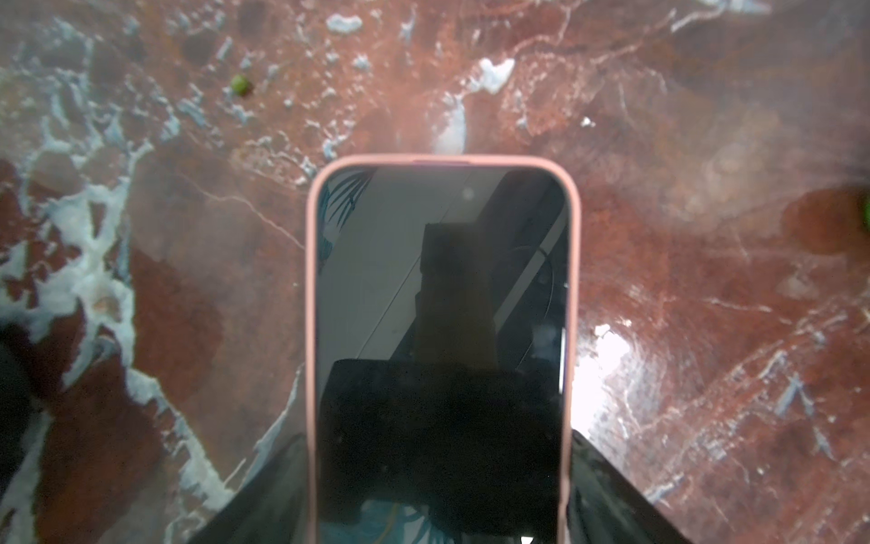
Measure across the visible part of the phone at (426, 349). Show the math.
Real span ≈ 8.0 cm
Edge pixels: (306, 349), (574, 349)
Span in pixels = 574 − 306 = 268 px
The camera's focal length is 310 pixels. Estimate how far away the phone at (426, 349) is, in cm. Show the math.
Depth = focal length × real span / span in pixels = 310 × 8.0 / 268 = 9.3 cm
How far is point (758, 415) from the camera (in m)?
0.096
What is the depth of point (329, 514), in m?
0.089
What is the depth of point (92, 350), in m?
0.098
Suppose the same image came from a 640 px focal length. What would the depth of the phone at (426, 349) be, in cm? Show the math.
Depth = focal length × real span / span in pixels = 640 × 8.0 / 268 = 19.1 cm
